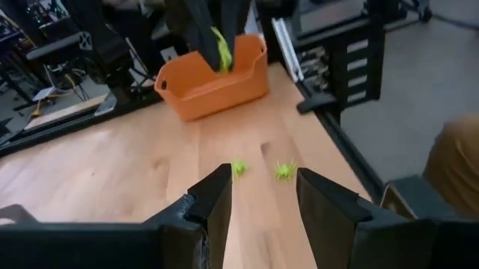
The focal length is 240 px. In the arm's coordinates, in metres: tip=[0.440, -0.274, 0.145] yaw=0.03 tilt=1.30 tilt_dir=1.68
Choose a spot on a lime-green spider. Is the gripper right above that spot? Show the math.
Lime-green spider: pixel (285, 169)
Spot straight below the gripper: below the image
Gap right in the image ≈ 0.007 m
Gap up in the image ≈ 0.140 m
Image right, in the arm's axes = (cos(yaw), sin(yaw)) = (cos(0.03), sin(0.03)) = (1.000, 0.030)
Image up, in the arm's axes = (-sin(yaw), cos(yaw)) = (-0.030, 1.000)
Move = gap right * image right + gap up * image up = 0.007 * (1.000, 0.030) + 0.140 * (-0.030, 1.000) = (0.003, 0.140) m
New position = tip + move = (0.440, -0.274) + (0.003, 0.140) = (0.443, -0.134) m
Distance to move = sqrt(0.003^2 + 0.140^2) = 0.140 m
Lined up (within 0.02 m)? 0.140 >= 0.02, so no
